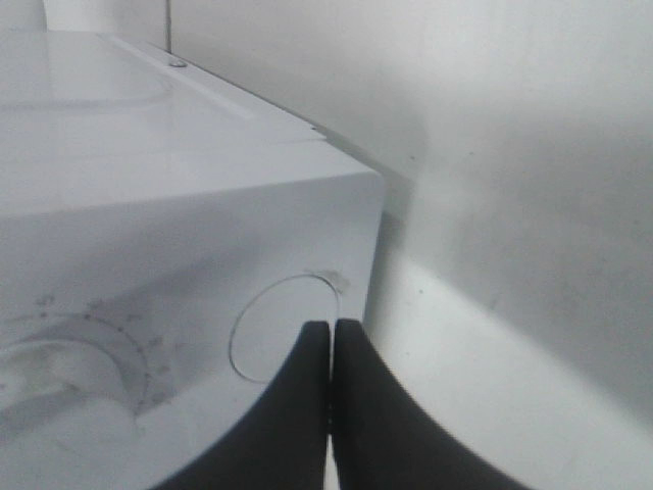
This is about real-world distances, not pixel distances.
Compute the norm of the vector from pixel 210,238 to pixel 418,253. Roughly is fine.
71 mm.
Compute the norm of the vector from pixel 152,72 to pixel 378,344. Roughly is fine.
157 mm.
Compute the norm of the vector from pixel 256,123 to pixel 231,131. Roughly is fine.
15 mm.
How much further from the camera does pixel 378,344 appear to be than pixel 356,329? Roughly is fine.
72 mm.
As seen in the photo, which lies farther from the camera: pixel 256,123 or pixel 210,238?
Pixel 256,123.
